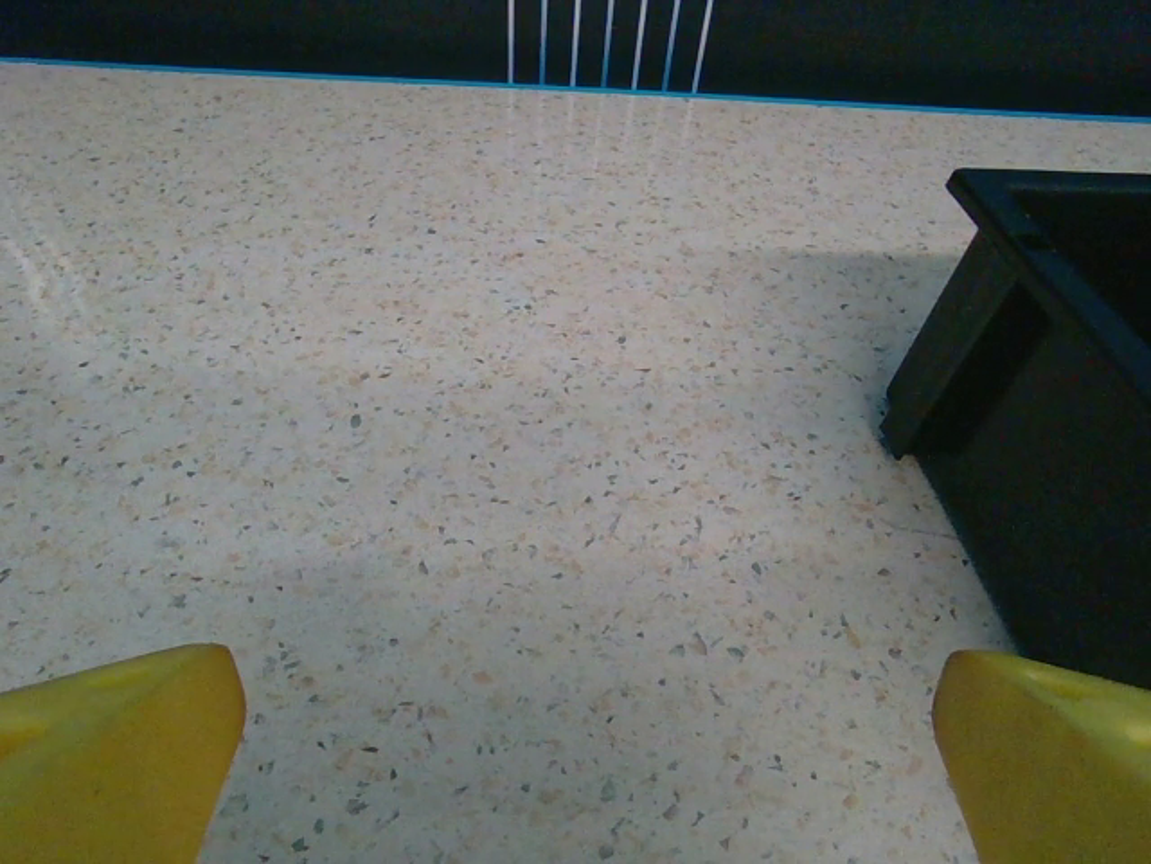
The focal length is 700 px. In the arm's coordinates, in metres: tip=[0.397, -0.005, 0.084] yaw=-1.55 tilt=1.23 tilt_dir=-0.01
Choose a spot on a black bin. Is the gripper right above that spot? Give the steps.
Black bin: pixel (1020, 386)
Going straight down, the gripper lands at: (554, 831)
Gap right in the image ≈ 0.114 m
Gap up in the image ≈ 0.094 m
Image right, in the arm's axes = (cos(yaw), sin(yaw)) = (cos(-1.55), sin(-1.55)) = (0.021, -1.000)
Image up, in the arm's axes = (-sin(yaw), cos(yaw)) = (1.000, 0.021)
Move = gap right · image right + gap up · image up = 0.114 · (0.021, -1.000) + 0.094 · (1.000, 0.021) = (0.096, -0.112) m
New position = tip + move = (0.397, -0.005) + (0.096, -0.112) = (0.493, -0.117) m
Distance to move = √(0.096² + (-0.112)²) = 0.148 m
Lined up (within 0.02 m)? 0.148 ≥ 0.02, so no
